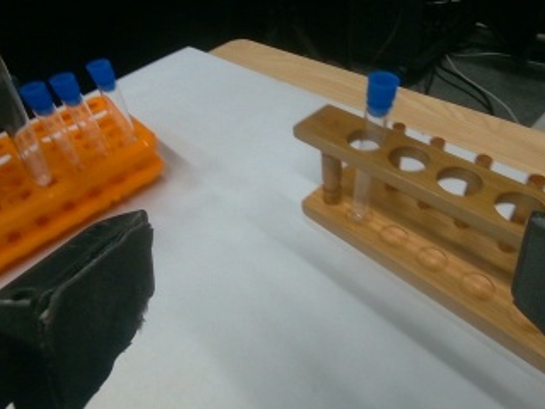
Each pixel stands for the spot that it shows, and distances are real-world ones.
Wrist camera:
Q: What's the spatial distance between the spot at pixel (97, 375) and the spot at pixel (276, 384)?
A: around 16.4 centimeters
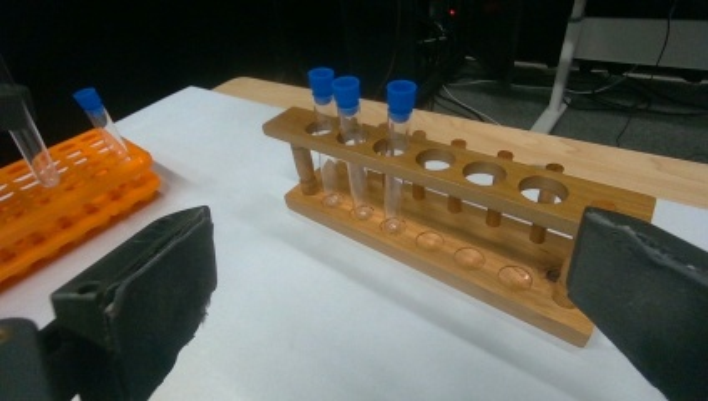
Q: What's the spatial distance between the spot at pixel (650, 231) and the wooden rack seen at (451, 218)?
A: around 20.5 centimeters
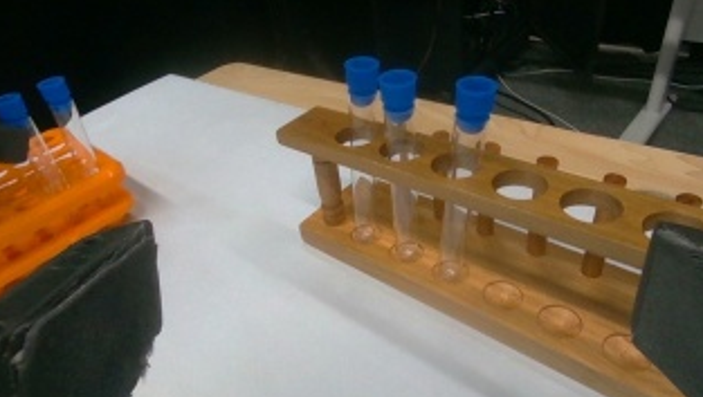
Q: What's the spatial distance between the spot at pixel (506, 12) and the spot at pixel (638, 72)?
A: around 53.4 centimeters
